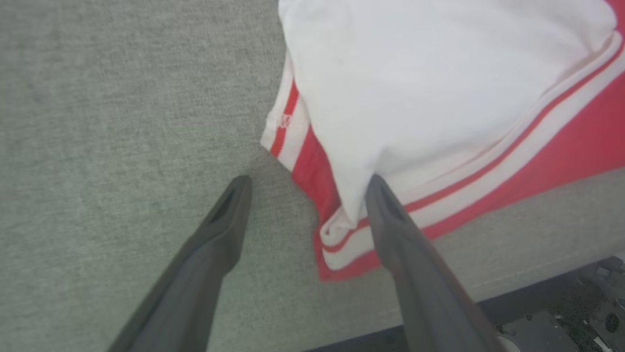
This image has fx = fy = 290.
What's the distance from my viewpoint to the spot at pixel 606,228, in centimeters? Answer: around 13.9 centimeters
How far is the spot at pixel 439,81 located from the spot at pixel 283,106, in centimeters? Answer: around 6.7 centimeters
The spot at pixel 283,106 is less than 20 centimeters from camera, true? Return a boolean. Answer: true
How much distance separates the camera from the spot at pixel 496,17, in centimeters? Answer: around 11.8 centimeters
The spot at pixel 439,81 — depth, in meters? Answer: around 0.118 meters
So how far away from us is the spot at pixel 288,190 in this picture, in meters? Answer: around 0.117 meters
